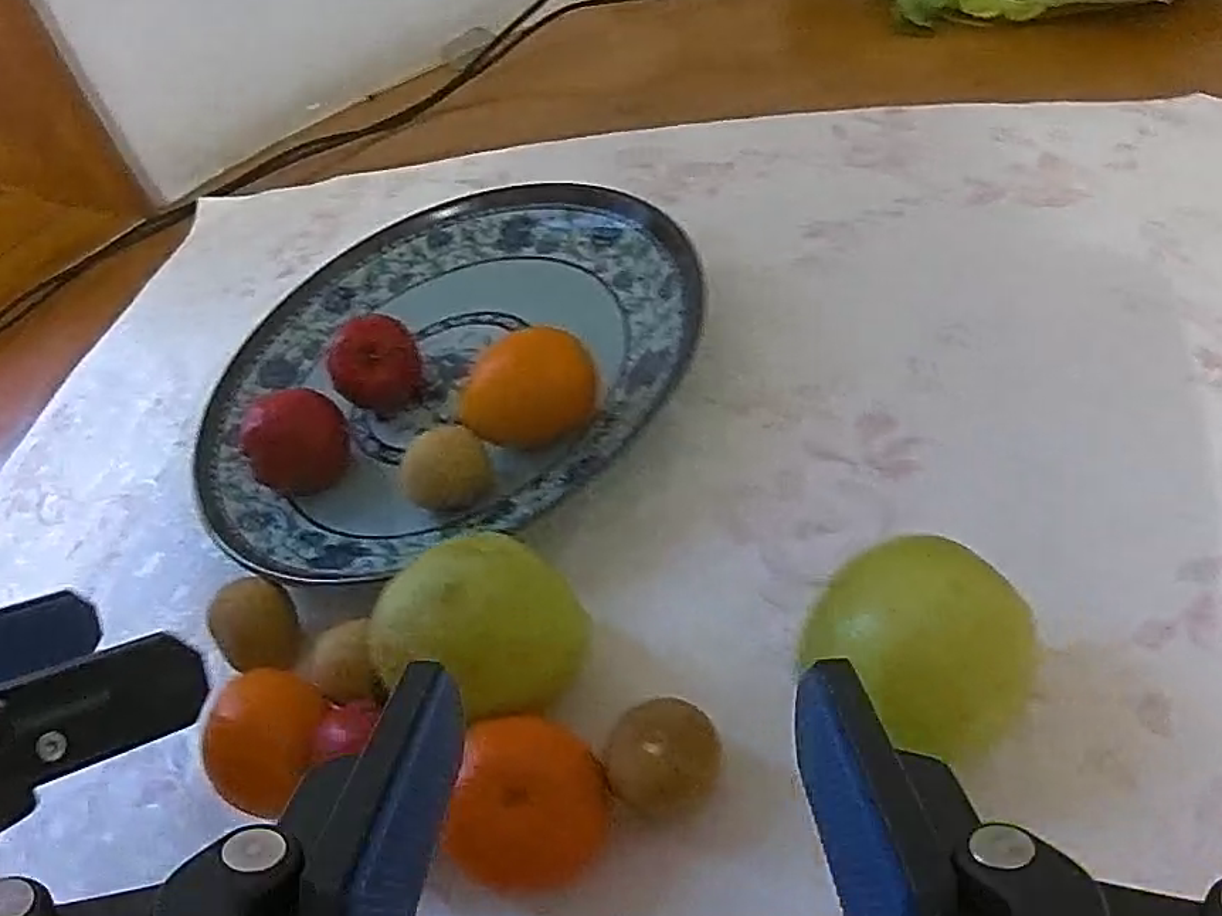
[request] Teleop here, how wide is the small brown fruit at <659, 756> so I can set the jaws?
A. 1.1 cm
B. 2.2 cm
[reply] B. 2.2 cm
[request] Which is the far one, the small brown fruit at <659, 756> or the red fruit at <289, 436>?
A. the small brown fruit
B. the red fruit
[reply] B. the red fruit
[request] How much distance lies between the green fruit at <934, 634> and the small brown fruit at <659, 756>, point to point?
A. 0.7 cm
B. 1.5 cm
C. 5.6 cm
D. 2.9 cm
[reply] C. 5.6 cm
